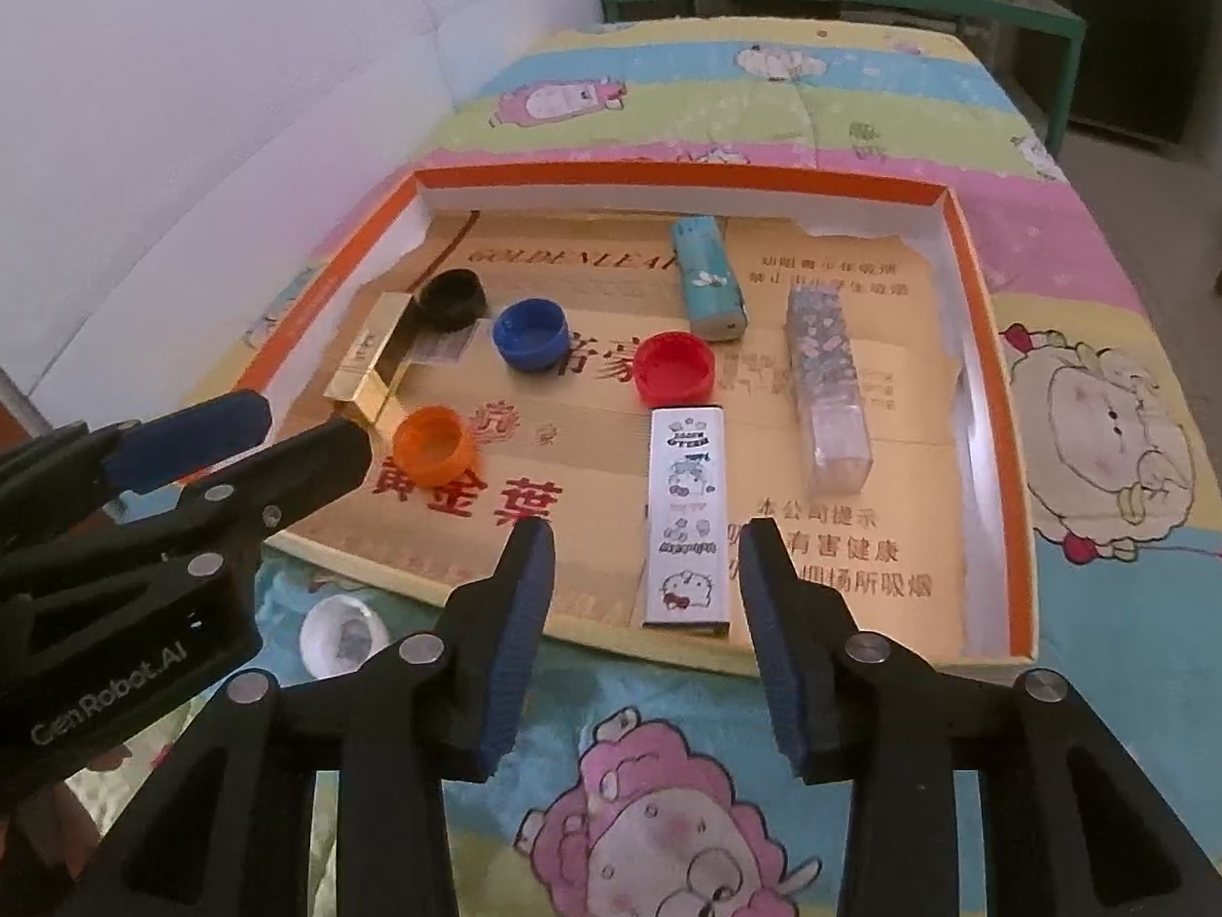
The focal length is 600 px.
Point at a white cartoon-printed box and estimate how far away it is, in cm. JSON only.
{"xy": [686, 530], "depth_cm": 17.5}
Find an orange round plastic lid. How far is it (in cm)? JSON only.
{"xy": [431, 447], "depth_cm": 21.6}
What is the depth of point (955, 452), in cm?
19.4
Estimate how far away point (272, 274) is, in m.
0.32
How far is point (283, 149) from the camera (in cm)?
31.6
